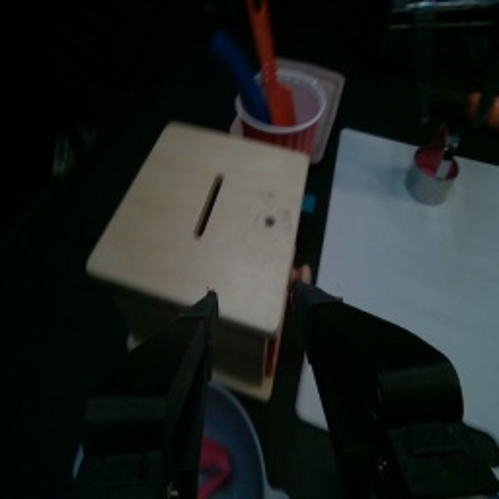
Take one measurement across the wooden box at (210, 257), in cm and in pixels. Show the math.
Real span ~ 15.6 cm
Edges: (105, 231), (287, 277)
Span in the image = sqrt((287 - 105)**2 + (277 - 231)**2) = 188 px
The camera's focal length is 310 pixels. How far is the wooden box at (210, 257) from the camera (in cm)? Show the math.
Depth = focal length * real span / span in the image = 310 * 15.6 / 188 = 25.7 cm
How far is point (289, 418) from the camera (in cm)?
29.5
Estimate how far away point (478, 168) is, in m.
0.47
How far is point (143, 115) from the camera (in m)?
0.54
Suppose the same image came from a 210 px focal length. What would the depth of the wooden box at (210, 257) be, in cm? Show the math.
Depth = focal length * real span / span in the image = 210 * 15.6 / 188 = 17.4 cm
